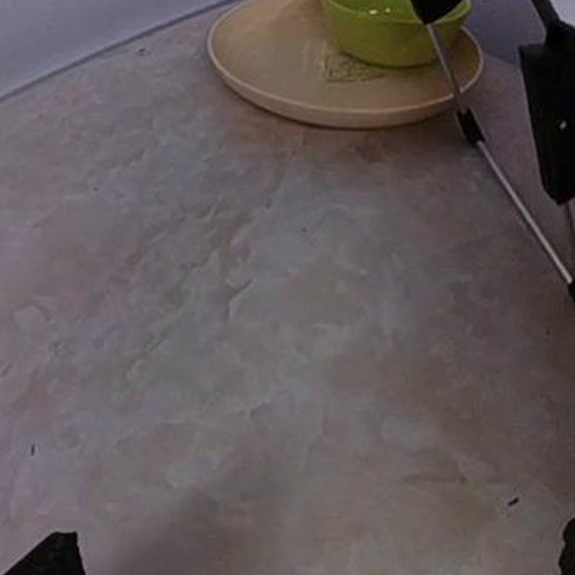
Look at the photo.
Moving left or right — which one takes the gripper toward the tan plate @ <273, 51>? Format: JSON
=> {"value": "left"}
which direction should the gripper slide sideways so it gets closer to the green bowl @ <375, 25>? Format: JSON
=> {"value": "right"}
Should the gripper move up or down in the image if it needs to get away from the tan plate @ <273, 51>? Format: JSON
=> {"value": "down"}
